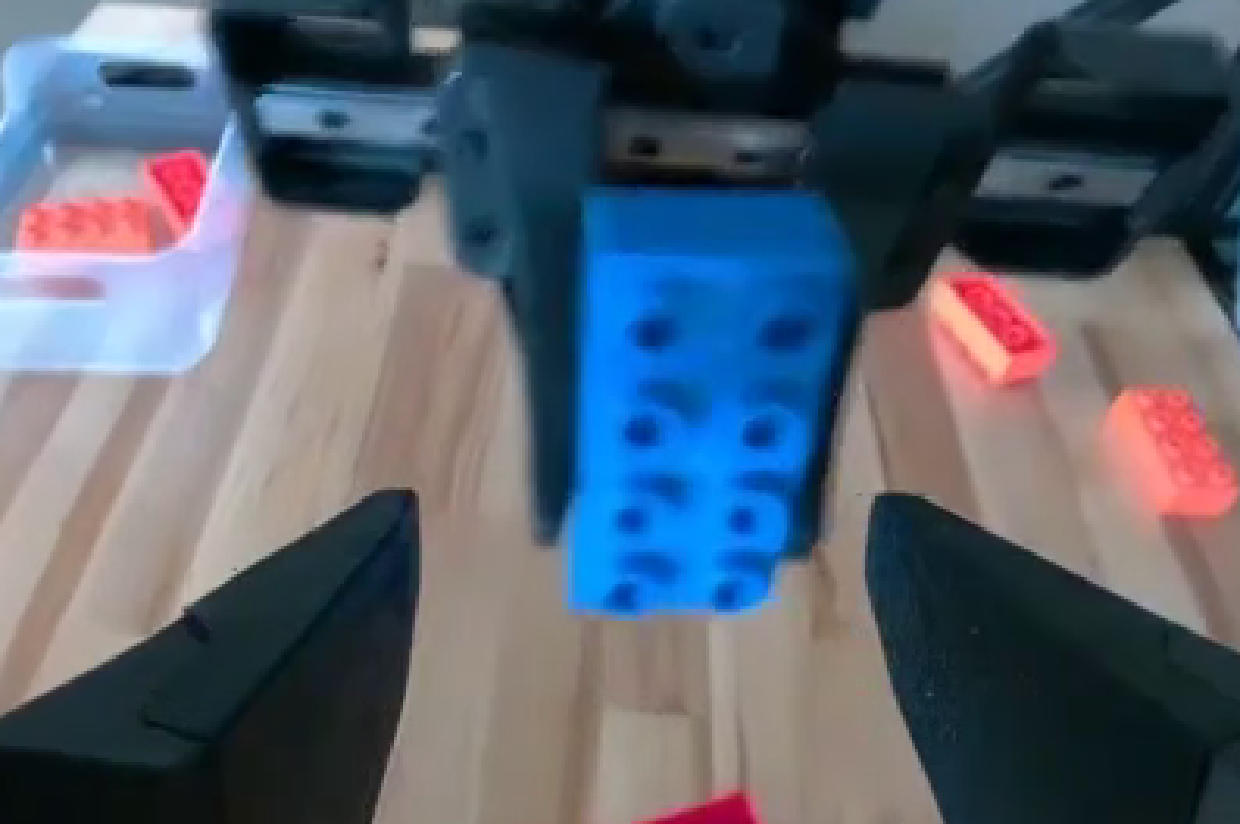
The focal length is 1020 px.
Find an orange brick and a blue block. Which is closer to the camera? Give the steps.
Orange brick: pixel (1157, 426), depth ≈ 49.6 cm
Blue block: pixel (719, 266), depth ≈ 11.9 cm
Comparison: 11.9 < 49.6
Answer: blue block
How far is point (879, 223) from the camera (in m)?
0.17
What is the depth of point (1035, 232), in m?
0.20
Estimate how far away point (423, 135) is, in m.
0.20
